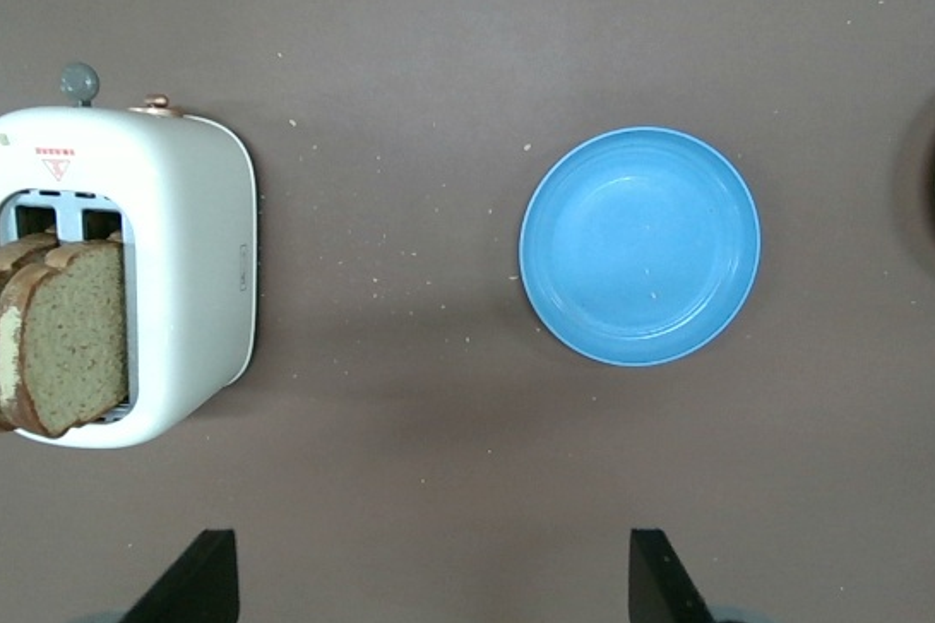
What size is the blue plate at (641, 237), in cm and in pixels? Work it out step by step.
Real size ≈ 20.0 cm
Edge pixels: (639, 127), (639, 365)
Size in the image = 365 − 127 = 238 px
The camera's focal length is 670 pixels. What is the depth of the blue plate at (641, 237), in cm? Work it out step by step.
Distance = focal length × real size / size in the image = 670 × 20.0 / 238 = 56.3 cm
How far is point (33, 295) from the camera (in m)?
0.354
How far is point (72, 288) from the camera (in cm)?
38.3
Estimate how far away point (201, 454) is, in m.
0.610
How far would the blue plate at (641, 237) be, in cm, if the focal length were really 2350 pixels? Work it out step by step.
Distance = focal length × real size / size in the image = 2350 × 20.0 / 238 = 197.5 cm
